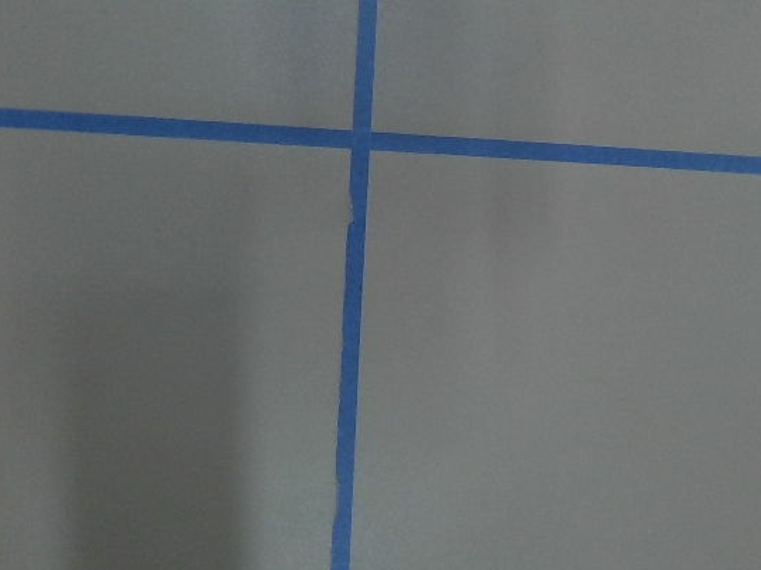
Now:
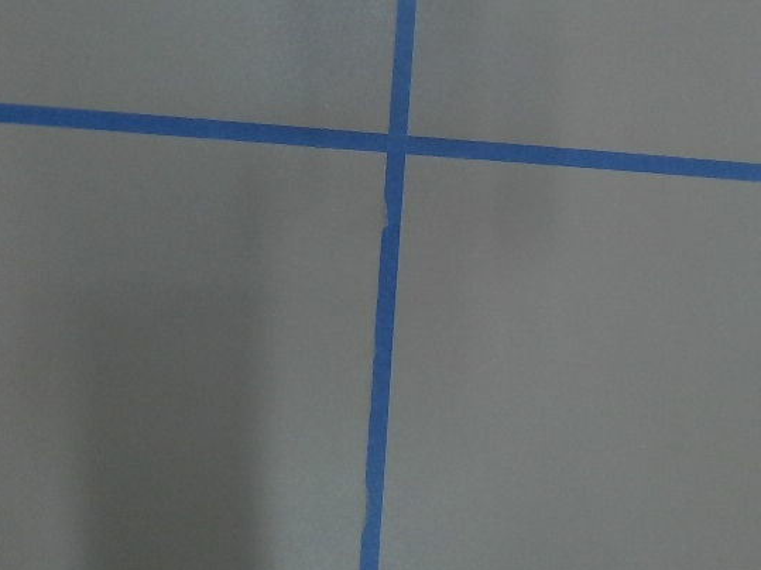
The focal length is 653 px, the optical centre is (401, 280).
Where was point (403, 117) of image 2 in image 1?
[366, 114]
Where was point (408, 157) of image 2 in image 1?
[373, 153]
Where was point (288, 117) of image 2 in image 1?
[253, 116]
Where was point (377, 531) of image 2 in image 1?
[348, 520]
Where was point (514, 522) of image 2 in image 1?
[483, 510]
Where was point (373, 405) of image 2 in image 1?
[342, 397]
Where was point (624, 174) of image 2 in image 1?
[585, 166]
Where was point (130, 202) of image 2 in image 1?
[98, 201]
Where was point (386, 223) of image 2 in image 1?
[351, 218]
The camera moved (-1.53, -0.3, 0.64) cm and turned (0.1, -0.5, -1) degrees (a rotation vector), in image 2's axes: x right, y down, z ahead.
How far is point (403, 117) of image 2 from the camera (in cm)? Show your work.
Same point in image 1: (366, 114)
Lens distortion: small
Corrected for the turn = (366, 114) rotated by (-0.1, 0.5, 1) degrees = (375, 115)
Parallax in x = 375 − 403 = -28 px
Pixels from centre = 375 − 401 = -26 px
Depth = (focal length × move right − pixels from centre × move ahead) ÷ parallax = (653 × (-1.53) − (-26) × 0.64) ÷ (-28) = (-999.09 − (-16.64)) ÷ (-28) = -982.45 ÷ (-28) = 35.1 cm
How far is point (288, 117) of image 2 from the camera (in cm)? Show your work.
Same point in image 1: (253, 116)
Lens distortion: small
Corrected for the turn = (253, 116) rotated by (-0.1, 0.5, 1) degrees = (262, 115)
Parallax in x = 262 − 288 = -26 px
Pixels from centre = 262 − 401 = -139 px
Depth = (focal length × move right − pixels from centre × move ahead) ÷ parallax = (653 × (-1.53) − (-139) × 0.64) ÷ (-26) = (-999.09 − (-88.96)) ÷ (-26) = -910.13 ÷ (-26) = 35.0 cm
